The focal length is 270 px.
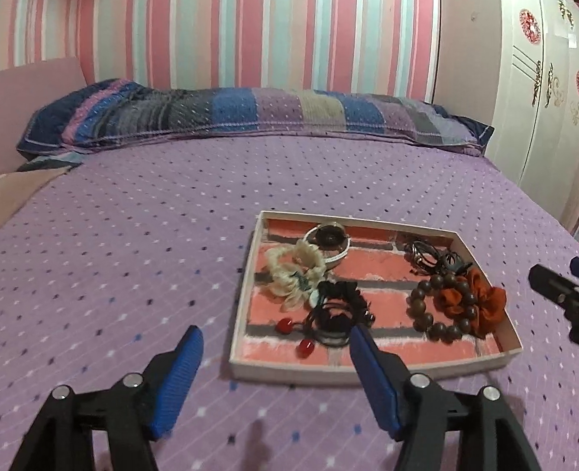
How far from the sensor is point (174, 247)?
0.362 metres

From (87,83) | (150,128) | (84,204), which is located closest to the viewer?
(84,204)

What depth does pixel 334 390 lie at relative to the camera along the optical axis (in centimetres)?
20.8

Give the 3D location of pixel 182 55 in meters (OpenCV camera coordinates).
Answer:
(-0.594, -1.055, 1.195)

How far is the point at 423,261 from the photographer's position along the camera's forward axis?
0.360m

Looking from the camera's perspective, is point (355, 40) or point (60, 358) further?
point (355, 40)

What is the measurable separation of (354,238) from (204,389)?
297 millimetres

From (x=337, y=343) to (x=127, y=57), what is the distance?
1.792m

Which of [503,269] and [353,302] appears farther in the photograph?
[503,269]

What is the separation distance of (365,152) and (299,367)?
0.761 meters

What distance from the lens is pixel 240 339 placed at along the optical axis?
0.222 meters

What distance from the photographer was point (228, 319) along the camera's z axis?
269 mm

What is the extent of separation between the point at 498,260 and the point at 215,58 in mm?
1576

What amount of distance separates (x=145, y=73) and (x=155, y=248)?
1462 millimetres

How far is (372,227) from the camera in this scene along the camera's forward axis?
1.300 ft

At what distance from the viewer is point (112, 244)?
0.360 m

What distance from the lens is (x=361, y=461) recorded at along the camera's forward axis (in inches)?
5.94

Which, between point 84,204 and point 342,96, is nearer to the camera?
point 84,204

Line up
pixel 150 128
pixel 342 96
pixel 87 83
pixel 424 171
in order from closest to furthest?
pixel 424 171 → pixel 150 128 → pixel 342 96 → pixel 87 83

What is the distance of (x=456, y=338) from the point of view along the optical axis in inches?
9.77

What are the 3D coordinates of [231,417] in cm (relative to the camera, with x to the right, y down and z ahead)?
(-4.7, 15.0, 18.1)

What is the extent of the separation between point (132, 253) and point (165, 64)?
4.694ft

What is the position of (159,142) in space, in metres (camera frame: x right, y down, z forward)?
(-0.459, -0.344, 0.837)
